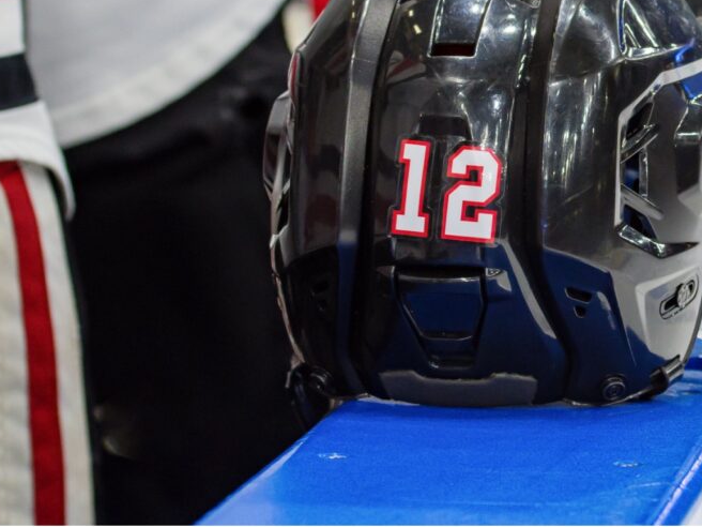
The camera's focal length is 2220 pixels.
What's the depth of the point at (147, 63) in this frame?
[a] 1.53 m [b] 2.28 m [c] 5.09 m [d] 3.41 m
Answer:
a
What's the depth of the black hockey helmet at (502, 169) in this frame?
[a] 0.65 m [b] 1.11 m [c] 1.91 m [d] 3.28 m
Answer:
b
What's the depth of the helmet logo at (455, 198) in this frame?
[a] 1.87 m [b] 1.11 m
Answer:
b
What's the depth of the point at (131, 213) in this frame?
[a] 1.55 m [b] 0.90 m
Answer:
a
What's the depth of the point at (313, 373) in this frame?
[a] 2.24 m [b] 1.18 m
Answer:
b
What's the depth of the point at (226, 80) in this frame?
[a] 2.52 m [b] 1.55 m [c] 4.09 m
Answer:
b
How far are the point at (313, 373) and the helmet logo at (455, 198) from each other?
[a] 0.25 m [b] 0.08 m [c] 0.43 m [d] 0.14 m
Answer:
d
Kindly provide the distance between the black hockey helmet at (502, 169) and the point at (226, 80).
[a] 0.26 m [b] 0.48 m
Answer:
b
